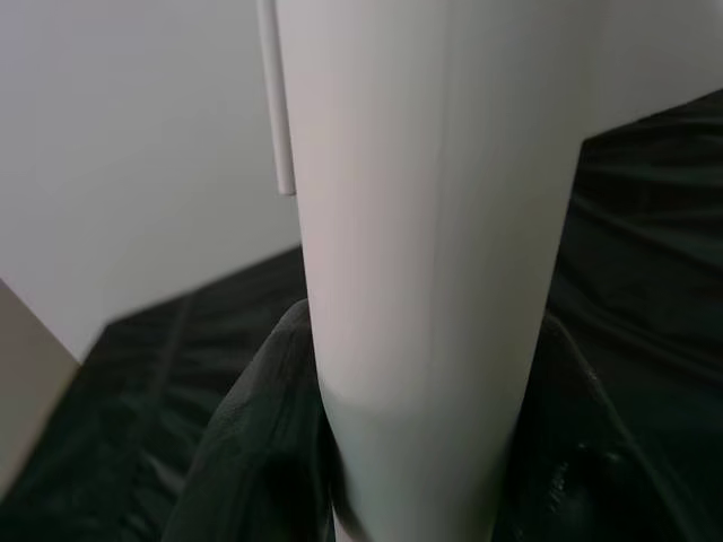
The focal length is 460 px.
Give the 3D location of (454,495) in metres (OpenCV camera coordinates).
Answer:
(0.012, 0.030, 0.062)

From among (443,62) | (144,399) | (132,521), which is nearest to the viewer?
(443,62)

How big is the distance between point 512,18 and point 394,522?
0.215ft

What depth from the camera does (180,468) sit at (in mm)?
396

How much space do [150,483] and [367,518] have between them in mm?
404

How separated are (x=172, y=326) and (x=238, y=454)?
2.012ft

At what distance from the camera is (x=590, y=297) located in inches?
14.71

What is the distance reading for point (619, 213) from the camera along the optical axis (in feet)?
1.466

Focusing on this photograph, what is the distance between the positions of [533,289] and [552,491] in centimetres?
2.4

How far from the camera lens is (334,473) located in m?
0.067

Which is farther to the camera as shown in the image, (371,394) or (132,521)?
(132,521)

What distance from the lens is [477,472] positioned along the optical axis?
0.201 feet

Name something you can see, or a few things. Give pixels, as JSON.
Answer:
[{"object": "smooth white leg", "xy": [428, 247]}]

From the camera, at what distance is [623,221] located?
1.429 feet

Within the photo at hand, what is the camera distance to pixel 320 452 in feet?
0.189

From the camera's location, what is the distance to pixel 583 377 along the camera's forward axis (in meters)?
0.062

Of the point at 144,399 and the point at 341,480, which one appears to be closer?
the point at 341,480

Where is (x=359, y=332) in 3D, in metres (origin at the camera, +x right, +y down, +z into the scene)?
(-0.001, 0.008, 0.056)
